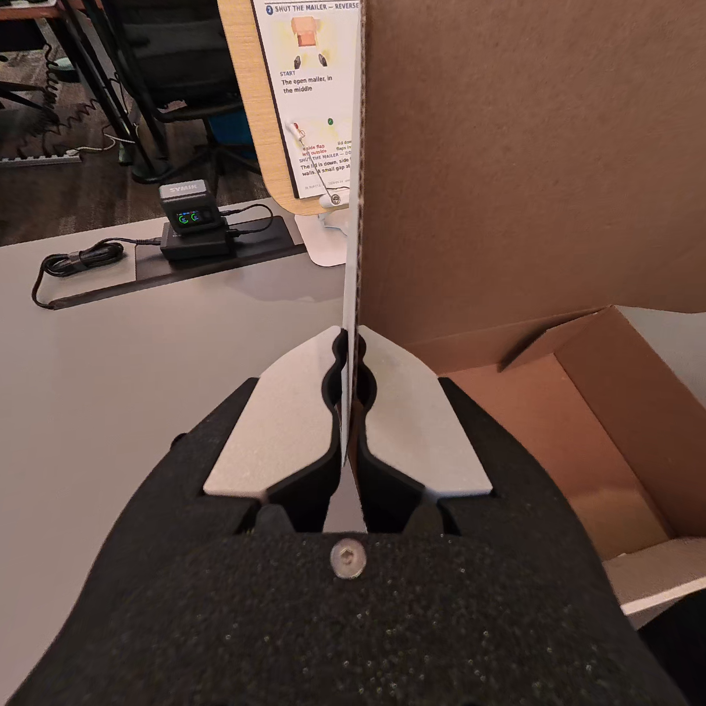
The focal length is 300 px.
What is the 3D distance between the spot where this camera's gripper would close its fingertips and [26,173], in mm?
2773

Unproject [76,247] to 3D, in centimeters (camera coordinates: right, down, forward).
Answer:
(-46.4, -17.7, 49.7)

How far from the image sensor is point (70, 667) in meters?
0.041

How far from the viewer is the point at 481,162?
13.1cm

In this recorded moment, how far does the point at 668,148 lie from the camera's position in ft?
0.471

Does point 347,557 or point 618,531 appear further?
point 618,531

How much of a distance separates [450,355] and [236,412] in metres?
0.290

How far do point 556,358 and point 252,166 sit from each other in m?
1.821

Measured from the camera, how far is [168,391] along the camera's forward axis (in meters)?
0.368

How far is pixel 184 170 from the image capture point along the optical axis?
174.5cm

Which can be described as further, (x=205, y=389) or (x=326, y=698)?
(x=205, y=389)

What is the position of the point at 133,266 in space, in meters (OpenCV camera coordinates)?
(-0.356, -0.140, 0.479)

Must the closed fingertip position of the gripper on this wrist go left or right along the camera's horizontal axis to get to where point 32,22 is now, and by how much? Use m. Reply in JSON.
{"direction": "left", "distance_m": 1.450}

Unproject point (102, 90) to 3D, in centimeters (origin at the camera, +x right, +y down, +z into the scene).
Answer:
(-141.3, -148.1, 167.2)

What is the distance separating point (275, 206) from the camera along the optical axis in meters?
0.581

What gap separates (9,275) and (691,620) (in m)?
0.946

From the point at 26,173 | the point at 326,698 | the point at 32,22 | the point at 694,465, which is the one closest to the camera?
the point at 326,698

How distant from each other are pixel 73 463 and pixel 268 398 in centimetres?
37.9

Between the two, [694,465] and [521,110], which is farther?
[694,465]

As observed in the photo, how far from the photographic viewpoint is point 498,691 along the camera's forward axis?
37mm

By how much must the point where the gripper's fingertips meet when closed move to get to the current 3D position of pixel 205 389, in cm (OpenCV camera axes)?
(-18.3, 5.5, 22.9)

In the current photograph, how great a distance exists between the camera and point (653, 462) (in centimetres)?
30.3

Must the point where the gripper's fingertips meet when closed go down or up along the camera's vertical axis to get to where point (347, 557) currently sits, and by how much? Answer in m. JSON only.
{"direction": "down", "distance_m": 0.046}

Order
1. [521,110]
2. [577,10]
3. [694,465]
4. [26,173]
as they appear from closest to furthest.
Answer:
[577,10] → [521,110] → [694,465] → [26,173]

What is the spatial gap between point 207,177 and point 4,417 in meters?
1.871

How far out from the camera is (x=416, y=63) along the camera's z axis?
0.315 ft

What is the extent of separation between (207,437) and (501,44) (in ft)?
0.495
